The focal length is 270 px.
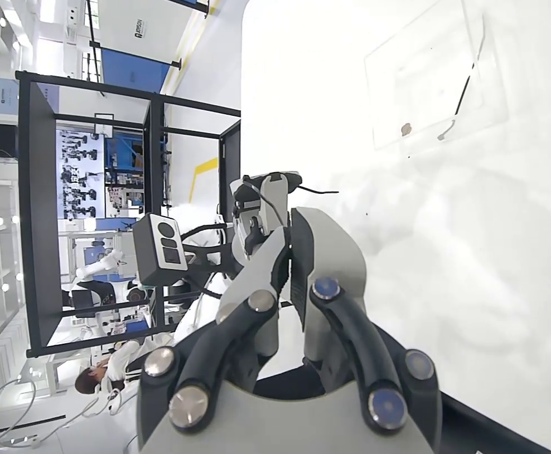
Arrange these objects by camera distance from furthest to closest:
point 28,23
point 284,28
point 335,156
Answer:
point 28,23 → point 284,28 → point 335,156

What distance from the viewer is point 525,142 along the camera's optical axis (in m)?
0.171

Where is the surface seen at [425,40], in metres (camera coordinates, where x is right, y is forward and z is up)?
(0.141, 0.230, 0.176)

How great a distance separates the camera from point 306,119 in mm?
404

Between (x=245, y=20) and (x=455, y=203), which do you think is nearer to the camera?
(x=455, y=203)

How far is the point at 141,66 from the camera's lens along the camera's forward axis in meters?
3.464

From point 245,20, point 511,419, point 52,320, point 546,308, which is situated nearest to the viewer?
point 546,308

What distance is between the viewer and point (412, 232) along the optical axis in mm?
259

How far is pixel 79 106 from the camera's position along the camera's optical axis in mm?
3116

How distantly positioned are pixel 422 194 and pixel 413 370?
218mm

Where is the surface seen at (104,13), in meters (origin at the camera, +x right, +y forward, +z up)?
(-1.748, 2.576, 2.147)

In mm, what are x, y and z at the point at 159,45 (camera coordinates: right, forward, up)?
(-1424, 3151, 2155)

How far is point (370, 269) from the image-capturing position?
0.308 m

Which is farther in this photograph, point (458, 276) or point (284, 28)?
point (284, 28)

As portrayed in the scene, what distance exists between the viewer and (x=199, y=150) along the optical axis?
10.145ft

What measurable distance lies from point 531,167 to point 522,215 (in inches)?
1.38

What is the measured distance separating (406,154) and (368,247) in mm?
114

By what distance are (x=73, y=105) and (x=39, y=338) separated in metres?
3.342

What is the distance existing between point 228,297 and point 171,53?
13.384 ft

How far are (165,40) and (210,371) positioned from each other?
392.6cm

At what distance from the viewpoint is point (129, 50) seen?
10.453 feet

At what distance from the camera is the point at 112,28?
2802 millimetres

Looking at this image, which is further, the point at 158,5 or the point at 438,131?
the point at 158,5
